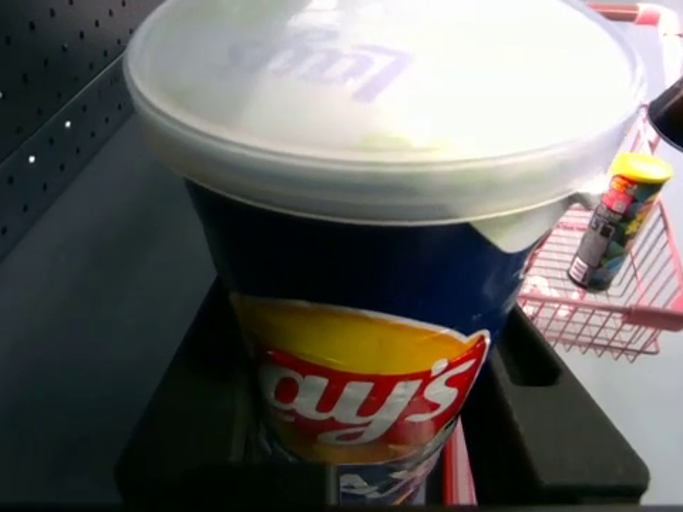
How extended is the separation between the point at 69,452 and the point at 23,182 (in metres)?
0.218

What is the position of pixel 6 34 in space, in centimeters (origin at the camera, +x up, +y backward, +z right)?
(15.7, -32.1, -23.7)

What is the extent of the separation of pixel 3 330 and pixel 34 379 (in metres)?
0.048

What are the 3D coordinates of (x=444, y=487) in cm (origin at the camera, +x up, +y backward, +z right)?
(-10.4, -21.2, 4.6)

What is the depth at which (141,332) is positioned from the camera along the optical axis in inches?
10.78

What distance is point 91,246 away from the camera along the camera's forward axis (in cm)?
33.0

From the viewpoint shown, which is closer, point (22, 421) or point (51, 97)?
point (22, 421)

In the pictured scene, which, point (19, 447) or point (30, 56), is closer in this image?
point (19, 447)

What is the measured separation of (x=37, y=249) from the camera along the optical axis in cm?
32.8

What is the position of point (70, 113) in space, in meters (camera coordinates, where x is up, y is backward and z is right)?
(0.122, -0.391, -0.232)

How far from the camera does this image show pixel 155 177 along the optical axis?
0.394 metres

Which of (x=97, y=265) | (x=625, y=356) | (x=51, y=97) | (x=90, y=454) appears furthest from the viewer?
(x=625, y=356)

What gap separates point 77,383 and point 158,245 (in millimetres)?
114

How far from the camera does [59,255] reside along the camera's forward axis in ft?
1.060

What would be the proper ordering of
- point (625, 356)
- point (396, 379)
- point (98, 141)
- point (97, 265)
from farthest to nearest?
1. point (625, 356)
2. point (98, 141)
3. point (97, 265)
4. point (396, 379)

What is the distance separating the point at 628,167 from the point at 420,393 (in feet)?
2.248

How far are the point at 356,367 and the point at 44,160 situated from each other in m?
0.388

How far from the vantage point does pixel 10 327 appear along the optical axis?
275 millimetres

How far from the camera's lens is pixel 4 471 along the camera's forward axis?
0.215 metres

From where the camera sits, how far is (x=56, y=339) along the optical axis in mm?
269

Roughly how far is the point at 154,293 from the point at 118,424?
9.0 centimetres

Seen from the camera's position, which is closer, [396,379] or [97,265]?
[396,379]

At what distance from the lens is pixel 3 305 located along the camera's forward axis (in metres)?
0.288
